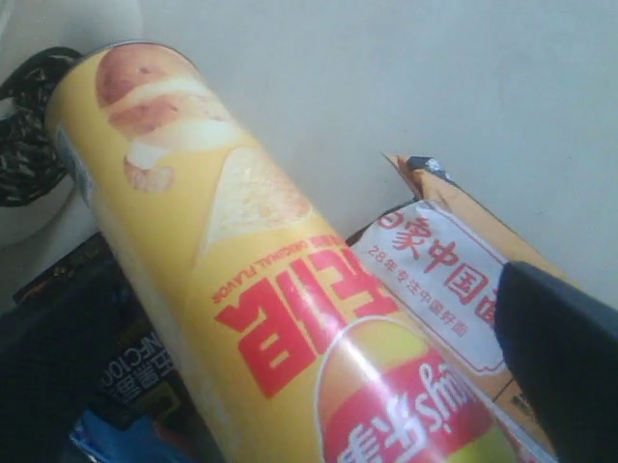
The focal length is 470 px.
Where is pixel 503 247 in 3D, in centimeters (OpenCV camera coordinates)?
(7.1, 1.4, 17.3)

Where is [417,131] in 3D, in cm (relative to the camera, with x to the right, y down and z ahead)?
(5.1, -3.6, 22.2)

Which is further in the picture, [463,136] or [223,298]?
[463,136]

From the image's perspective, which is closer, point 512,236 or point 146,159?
point 146,159

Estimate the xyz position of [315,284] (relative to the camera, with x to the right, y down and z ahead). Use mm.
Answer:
(2, 20, 126)

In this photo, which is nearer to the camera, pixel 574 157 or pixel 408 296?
pixel 408 296

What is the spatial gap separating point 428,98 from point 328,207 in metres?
0.069

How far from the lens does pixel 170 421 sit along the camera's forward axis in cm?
19.9

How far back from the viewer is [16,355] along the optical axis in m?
0.082

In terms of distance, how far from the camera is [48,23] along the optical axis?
0.537ft

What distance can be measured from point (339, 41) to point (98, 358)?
178mm

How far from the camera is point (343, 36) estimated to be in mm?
229

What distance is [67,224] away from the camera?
0.783 feet

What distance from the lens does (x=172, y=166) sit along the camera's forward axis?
14.8 centimetres

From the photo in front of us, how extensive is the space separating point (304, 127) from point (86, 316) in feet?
0.487

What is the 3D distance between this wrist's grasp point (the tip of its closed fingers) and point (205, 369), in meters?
0.030

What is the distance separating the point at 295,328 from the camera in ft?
0.387

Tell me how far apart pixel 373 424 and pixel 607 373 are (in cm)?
4.9

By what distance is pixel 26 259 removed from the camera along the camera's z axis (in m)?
0.240

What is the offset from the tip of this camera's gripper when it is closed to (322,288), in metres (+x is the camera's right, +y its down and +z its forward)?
(0.002, -0.011, 0.006)

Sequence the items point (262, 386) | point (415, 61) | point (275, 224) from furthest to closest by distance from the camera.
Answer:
point (415, 61) → point (275, 224) → point (262, 386)

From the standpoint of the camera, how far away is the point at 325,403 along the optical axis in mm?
109

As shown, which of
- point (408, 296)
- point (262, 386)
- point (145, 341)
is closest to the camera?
point (262, 386)

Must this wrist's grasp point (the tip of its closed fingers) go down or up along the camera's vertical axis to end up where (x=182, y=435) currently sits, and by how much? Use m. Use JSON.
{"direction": "down", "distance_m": 0.059}

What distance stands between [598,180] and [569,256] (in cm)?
3.5

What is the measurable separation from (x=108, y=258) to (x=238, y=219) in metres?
0.094

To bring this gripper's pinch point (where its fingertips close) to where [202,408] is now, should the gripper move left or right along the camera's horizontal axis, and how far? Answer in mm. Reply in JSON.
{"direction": "left", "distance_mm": 30}
